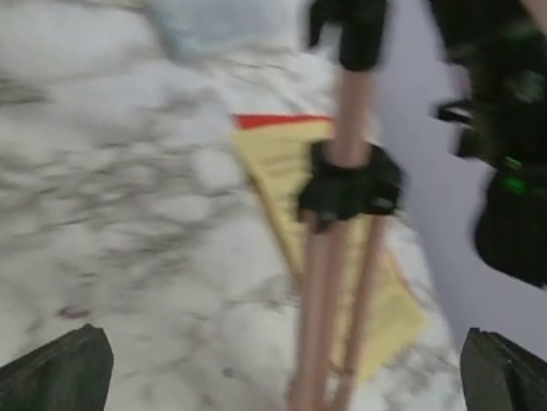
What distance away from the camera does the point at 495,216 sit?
1.332 feet

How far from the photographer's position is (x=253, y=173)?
663 millimetres

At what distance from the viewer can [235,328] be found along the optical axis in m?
0.55

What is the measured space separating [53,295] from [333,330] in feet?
0.64

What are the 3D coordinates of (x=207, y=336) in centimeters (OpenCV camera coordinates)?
(-5.5, 11.0, 52.3)

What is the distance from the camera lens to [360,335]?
0.42 metres

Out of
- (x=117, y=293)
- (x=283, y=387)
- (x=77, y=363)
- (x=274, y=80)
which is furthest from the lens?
(x=274, y=80)

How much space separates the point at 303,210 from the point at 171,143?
11.32 inches

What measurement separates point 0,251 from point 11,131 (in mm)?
95

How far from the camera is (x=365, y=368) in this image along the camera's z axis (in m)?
0.67

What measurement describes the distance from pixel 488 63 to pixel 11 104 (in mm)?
335

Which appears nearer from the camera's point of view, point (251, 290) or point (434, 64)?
point (251, 290)

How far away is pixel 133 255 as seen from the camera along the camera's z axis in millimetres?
502

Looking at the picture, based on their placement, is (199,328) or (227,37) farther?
(227,37)

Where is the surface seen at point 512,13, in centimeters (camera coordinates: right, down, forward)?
(12.0, -9.6, 31.6)

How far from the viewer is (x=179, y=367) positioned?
49.0 cm

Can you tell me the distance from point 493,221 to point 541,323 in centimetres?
49.1

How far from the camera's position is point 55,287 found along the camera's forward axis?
438 millimetres

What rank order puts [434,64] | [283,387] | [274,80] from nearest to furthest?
[283,387] < [274,80] < [434,64]

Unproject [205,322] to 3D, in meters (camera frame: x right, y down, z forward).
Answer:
(-0.057, 0.099, 0.528)

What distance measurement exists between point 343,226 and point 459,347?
609 millimetres

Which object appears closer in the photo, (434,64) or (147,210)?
(147,210)

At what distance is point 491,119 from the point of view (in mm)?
393
